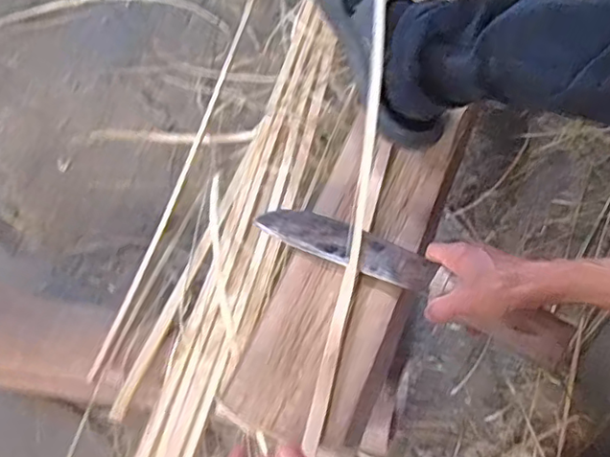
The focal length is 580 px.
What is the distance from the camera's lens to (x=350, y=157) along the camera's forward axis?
588 mm

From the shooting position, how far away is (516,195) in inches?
26.97

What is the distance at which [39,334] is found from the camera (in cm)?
64.4

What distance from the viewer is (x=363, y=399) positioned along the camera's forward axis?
1.647 ft

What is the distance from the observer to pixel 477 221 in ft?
2.24

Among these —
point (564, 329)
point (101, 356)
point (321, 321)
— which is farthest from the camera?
point (101, 356)

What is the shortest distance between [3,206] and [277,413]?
20.17 inches

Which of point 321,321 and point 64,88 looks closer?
point 321,321

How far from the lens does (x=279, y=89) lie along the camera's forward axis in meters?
0.72

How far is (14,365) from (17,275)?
6.80 inches

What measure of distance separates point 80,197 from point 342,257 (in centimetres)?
40.5

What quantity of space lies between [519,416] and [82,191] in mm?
599

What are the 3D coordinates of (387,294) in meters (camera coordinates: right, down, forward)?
(0.076, 0.061, 0.528)

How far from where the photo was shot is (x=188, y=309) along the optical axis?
59.6cm

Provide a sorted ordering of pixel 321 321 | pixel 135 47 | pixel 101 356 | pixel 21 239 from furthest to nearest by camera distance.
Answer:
pixel 135 47 → pixel 21 239 → pixel 101 356 → pixel 321 321

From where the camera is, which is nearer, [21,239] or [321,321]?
[321,321]

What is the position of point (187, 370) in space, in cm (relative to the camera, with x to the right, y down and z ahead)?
(-10.5, 13.2, 56.0)

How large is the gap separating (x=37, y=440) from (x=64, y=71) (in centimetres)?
48.5

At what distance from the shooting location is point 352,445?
19.25 inches

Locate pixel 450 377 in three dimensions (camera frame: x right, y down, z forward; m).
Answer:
(0.160, 0.164, 0.616)

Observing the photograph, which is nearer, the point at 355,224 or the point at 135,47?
the point at 355,224

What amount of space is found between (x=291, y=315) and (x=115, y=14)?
585 mm

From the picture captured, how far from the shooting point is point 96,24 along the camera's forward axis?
91.4cm
